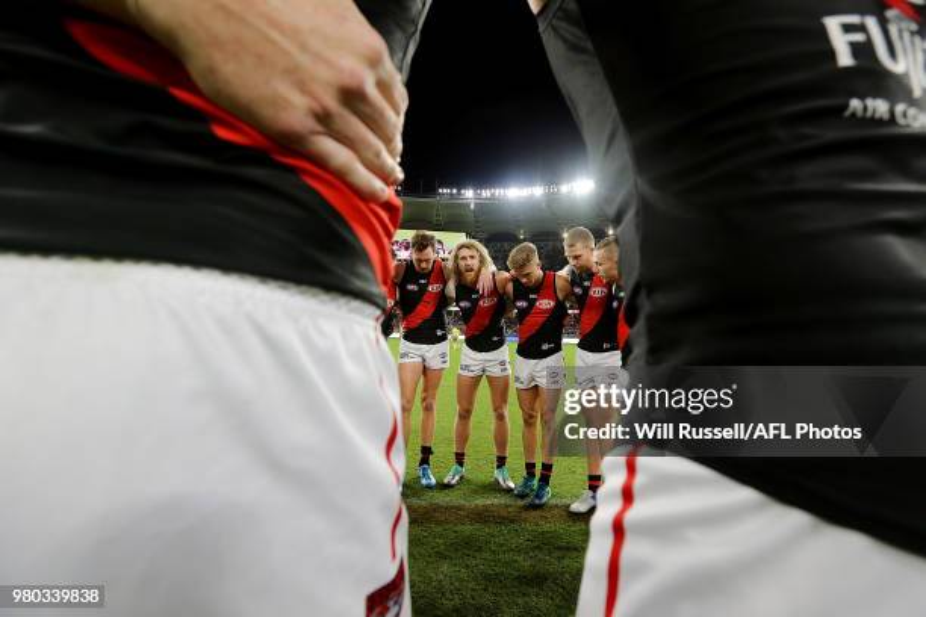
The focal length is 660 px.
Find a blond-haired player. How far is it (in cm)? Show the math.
Pixel: (536, 363)
Opposite edges: (533, 245), (539, 505)
Span in the image = √((539 − 533)² + (505 − 245)²) = 260 px
Physical span ≈ 178.5 cm
Depth = focal length × physical span / span in the image = 660 × 178.5 / 260 = 453.1 cm
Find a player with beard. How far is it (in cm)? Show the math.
Pixel: (593, 345)
Opposite edges: (587, 230), (593, 508)
Span in the image = √((593 − 587)² + (508 − 230)²) = 278 px
Physical span ≈ 187.5 cm
Depth = focal length × physical span / span in the image = 660 × 187.5 / 278 = 445.1 cm
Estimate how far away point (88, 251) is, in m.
1.061
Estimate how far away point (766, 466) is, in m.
1.135
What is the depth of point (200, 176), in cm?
109.1
